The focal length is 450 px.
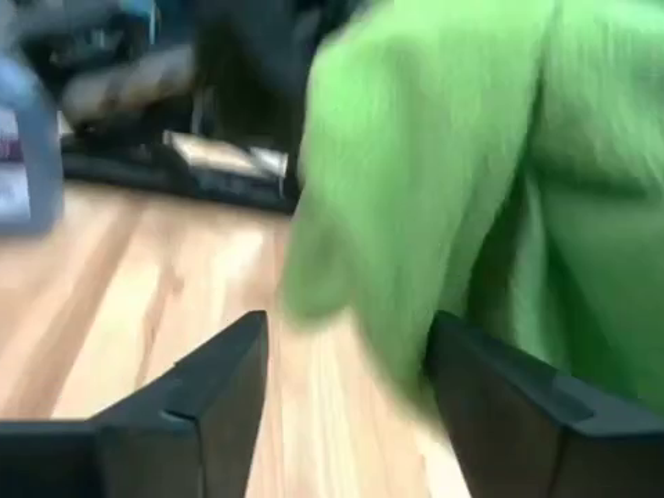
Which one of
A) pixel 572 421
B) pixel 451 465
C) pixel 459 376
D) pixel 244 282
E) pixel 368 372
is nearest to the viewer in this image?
pixel 572 421

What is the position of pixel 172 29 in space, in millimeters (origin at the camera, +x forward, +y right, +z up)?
(150, -55, 75)

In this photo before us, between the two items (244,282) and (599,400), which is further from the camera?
(244,282)

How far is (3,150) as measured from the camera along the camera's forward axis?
324 millimetres

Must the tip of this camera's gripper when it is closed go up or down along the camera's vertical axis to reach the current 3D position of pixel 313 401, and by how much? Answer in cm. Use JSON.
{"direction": "down", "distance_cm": 8.7}

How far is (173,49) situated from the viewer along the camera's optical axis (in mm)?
152

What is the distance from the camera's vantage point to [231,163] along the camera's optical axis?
0.569 m

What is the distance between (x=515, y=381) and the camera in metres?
0.073

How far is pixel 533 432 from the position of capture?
66mm

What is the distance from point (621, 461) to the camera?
0.051 m

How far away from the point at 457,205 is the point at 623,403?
0.145ft

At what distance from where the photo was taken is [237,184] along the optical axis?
0.507m

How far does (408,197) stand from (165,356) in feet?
0.871

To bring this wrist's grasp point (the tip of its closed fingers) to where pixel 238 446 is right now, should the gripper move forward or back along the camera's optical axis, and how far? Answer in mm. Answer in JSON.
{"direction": "back", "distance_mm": 33}

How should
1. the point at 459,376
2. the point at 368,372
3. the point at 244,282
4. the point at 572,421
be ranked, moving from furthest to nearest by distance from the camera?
1. the point at 244,282
2. the point at 368,372
3. the point at 459,376
4. the point at 572,421

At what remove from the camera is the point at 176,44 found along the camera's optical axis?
15.1 centimetres

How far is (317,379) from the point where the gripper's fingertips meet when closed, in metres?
0.232

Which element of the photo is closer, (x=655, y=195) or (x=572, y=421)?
(x=572, y=421)

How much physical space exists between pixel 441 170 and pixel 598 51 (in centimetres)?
3.6

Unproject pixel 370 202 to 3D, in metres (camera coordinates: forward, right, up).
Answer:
(0.094, 0.008, 0.010)

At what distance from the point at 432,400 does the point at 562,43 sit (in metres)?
0.079

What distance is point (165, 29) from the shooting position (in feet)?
0.499

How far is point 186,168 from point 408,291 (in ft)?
1.430

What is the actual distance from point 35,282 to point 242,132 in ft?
0.862

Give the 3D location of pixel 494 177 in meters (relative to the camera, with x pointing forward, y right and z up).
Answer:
(0.095, 0.034, 0.015)

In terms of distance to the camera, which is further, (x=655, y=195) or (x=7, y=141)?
(x=7, y=141)

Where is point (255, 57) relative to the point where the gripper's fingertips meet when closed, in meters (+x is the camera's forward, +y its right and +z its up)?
(0.034, -0.030, 0.081)
